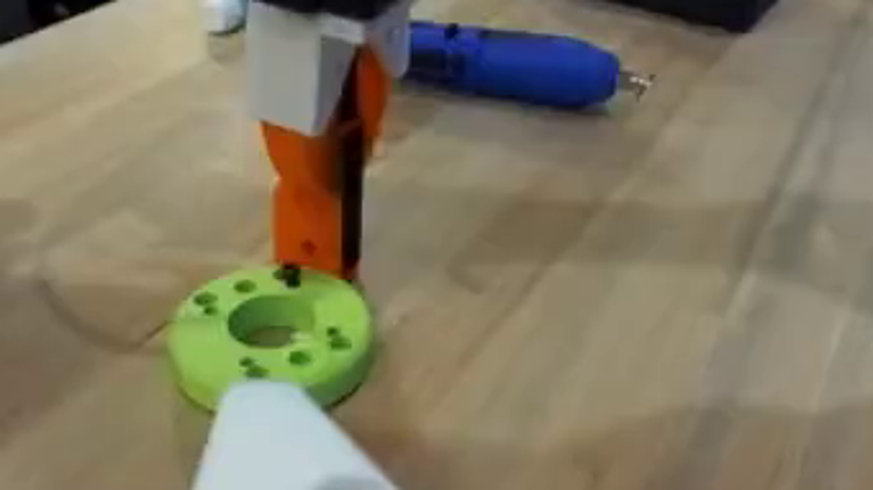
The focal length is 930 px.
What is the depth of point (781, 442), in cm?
39.7
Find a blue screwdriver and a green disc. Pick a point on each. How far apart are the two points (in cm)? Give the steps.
Blue screwdriver: at (535, 67), depth ≈ 62.0 cm
Green disc: at (260, 329), depth ≈ 42.9 cm
Offset across the image ≈ 21.5 cm
Depth offset = 62.0 − 42.9 = 19.1 cm
Straight-line distance = √(offset across the image² + depth offset²) = √(21.5² + 19.1²) = 28.8 cm
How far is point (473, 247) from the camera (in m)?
0.502
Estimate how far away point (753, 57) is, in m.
0.736
